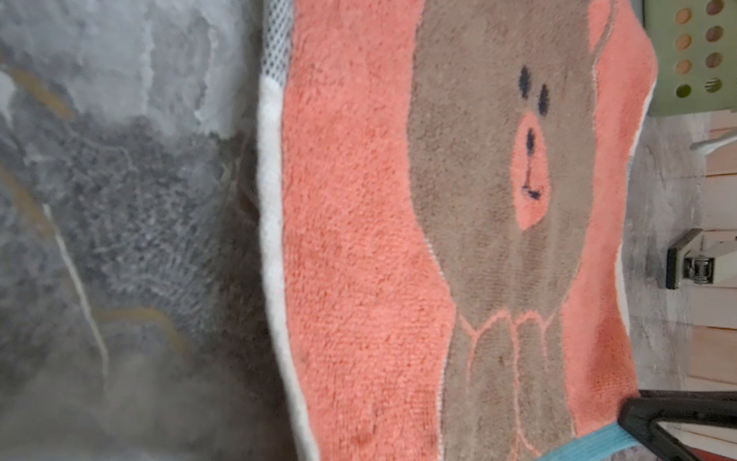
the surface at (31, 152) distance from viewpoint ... 7 cm
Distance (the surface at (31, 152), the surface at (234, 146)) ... 4 cm
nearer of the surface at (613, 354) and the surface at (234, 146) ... the surface at (234, 146)
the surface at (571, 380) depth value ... 22 cm
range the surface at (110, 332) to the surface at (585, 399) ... 23 cm
